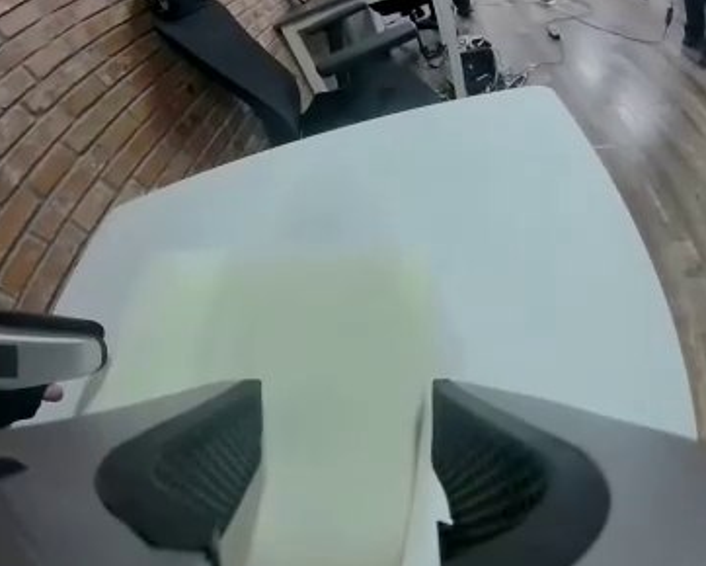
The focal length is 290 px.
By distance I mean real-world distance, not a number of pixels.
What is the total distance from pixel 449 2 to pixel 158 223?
1305 mm

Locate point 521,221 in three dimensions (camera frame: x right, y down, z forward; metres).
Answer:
(0.116, -0.040, 0.185)

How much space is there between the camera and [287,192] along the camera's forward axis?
0.29 m

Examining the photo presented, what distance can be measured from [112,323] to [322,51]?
176.0 cm

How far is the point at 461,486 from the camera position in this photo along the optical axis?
93 millimetres

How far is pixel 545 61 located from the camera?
1.35 metres

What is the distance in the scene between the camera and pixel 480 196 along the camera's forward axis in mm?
207

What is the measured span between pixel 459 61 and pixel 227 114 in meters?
1.06

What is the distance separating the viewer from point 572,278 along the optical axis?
155 mm

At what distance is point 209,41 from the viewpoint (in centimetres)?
55.3

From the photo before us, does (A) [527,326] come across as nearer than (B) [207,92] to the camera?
Yes

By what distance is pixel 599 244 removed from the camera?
15.6 centimetres

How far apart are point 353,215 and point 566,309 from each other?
0.17 metres

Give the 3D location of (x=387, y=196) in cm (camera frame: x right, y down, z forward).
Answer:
(2.9, -7.3, 24.1)

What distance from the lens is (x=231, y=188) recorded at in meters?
0.34

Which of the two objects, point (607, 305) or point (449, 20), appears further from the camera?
point (449, 20)

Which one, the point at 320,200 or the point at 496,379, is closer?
the point at 496,379

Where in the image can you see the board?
[299,330]
